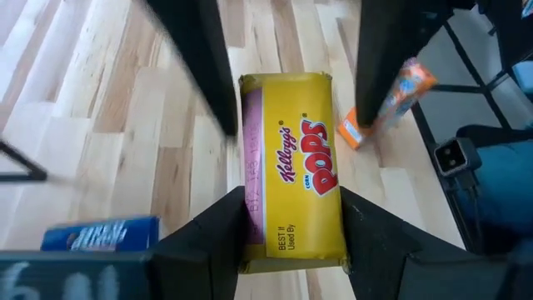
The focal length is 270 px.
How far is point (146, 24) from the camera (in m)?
0.45
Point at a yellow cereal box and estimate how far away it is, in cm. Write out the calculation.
Location: (291, 187)
Opposite edges: (291, 73), (294, 268)
Apparent size = √((294 − 291)² + (268 − 73)²) = 195 px
Real size ≈ 6.6 cm
Depth = focal length × real size / apparent size = 270 × 6.6 / 195 = 9.1 cm
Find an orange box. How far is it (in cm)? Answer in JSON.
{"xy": [415, 82], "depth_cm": 31.2}
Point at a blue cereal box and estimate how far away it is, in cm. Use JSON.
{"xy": [119, 234], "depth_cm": 17.9}
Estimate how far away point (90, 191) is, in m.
0.31
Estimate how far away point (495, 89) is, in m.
2.02
